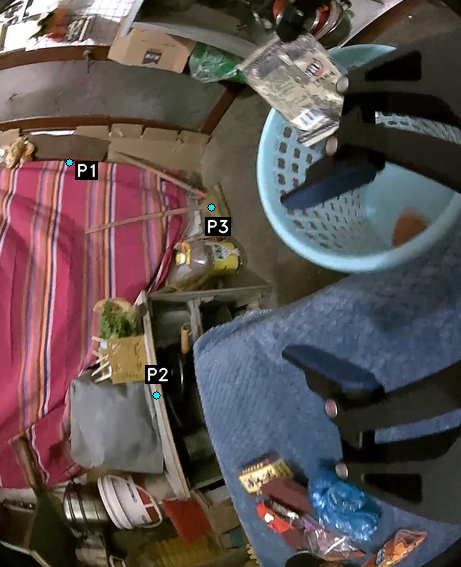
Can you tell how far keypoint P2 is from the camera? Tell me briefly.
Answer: Approximately 65.1 cm.
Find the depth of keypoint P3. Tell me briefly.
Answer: 129.5 cm or so.
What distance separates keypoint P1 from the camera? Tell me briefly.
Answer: 106.4 cm from the camera.
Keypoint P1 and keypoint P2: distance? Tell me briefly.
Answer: About 143.1 cm apart.
